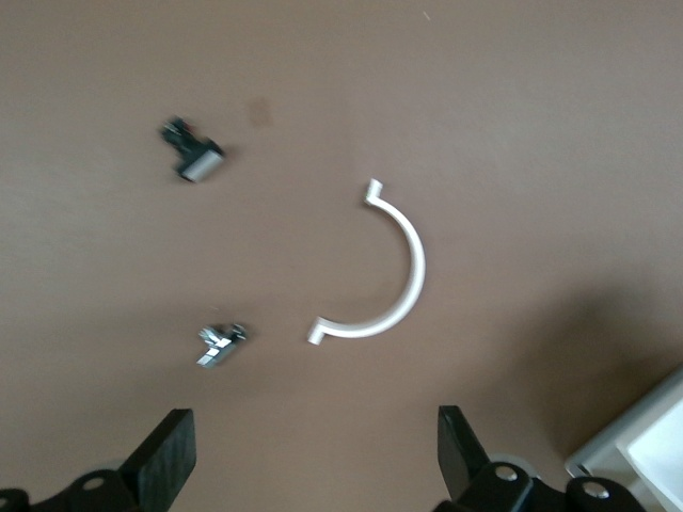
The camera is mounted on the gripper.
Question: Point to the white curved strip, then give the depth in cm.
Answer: x=418, y=268, 46.9 centimeters

